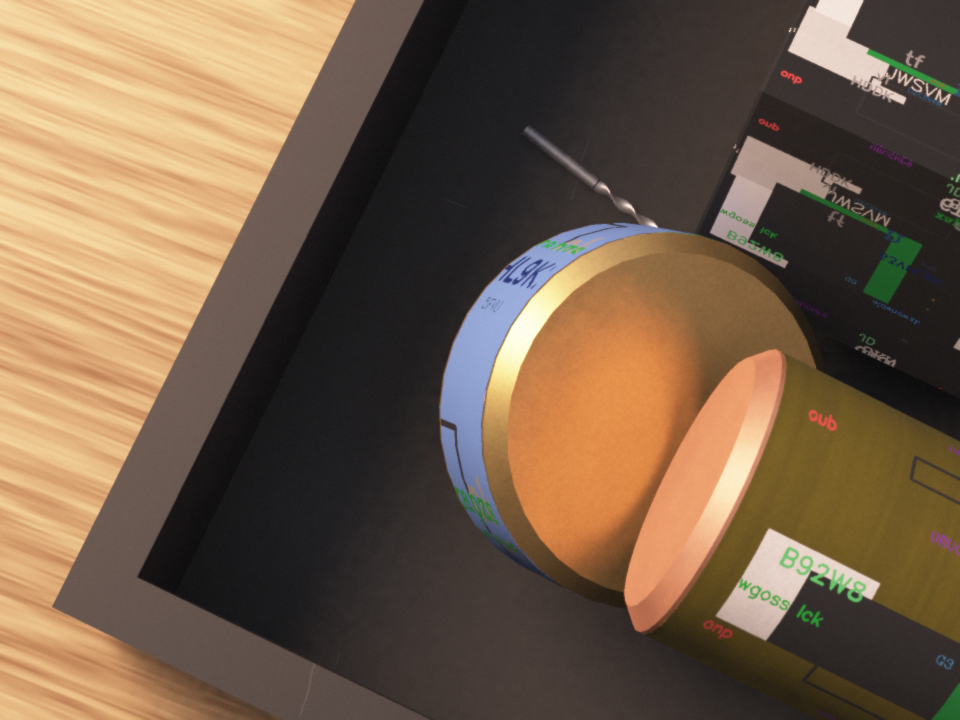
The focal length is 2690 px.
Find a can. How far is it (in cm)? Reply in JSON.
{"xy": [597, 387], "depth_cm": 58.8}
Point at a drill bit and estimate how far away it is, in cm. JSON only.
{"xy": [582, 174], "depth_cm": 66.9}
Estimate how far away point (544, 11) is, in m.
0.68
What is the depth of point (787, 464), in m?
0.54
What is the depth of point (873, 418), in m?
0.55
